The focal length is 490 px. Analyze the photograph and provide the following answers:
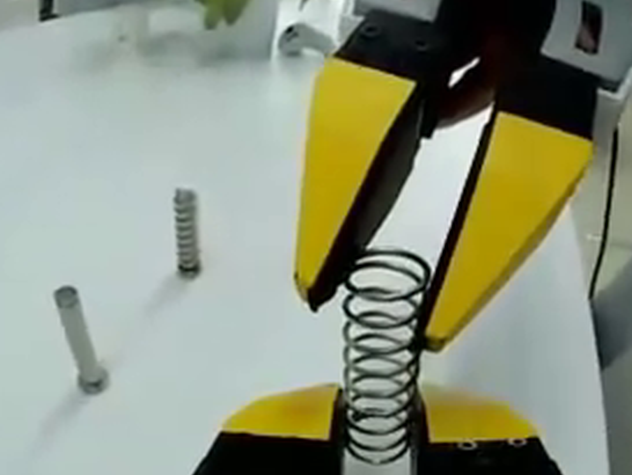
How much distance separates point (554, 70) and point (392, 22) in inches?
1.56

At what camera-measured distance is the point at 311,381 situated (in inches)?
9.31

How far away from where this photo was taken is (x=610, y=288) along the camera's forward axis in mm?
300

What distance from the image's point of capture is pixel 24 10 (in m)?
2.38

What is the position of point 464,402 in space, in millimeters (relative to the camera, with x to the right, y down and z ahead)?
(30, 36, 97)

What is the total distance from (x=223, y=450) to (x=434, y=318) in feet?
0.15

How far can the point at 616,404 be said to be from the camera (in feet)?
0.85

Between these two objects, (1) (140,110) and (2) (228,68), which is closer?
(1) (140,110)

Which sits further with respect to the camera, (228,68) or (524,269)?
(228,68)

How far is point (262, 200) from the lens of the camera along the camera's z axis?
0.39m

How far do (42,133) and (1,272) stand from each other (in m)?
0.24

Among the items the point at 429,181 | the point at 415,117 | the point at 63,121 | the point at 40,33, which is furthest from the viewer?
the point at 40,33

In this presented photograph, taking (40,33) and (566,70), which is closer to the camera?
(566,70)

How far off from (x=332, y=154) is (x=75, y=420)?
191 mm

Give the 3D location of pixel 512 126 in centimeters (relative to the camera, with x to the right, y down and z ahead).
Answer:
(3.7, -2.1, 8.6)

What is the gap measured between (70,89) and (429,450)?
67.0cm

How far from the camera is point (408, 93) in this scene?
0.09 meters

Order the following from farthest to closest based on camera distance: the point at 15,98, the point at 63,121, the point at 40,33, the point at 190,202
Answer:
the point at 40,33, the point at 15,98, the point at 63,121, the point at 190,202

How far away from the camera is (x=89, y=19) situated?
1.09 meters

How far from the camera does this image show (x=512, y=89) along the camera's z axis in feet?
0.30

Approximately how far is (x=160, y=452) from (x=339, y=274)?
0.513 feet

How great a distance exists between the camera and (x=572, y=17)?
0.337ft

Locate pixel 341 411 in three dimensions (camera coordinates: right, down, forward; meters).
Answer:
(0.005, 0.039, 0.104)
